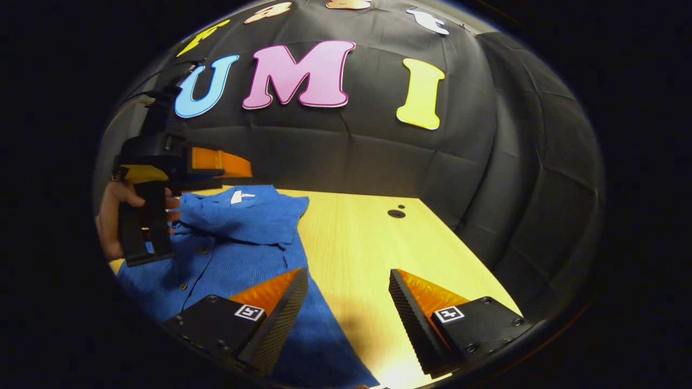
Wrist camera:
How far into the scene is the spot at pixel x=253, y=260, counting from the camera? Report lengths in cm. roughly 23cm
How far into the scene is the spot at pixel x=411, y=163, counting from the camera? Report lengths in cm. roughly 54cm
How far into the scene is the spot at pixel x=383, y=221, counting from the camera? Report lengths in cm. roughly 43cm
How far into the scene is the spot at pixel x=379, y=208, counting from the camera? Report lengths in cm. roughly 50cm
How far into the scene is the spot at pixel x=249, y=251, counting from the camera? Report lengths in cm. roughly 25cm
How far into the scene is the spot at pixel x=254, y=270, counting from the camera? Report lengths in cm. roughly 21cm
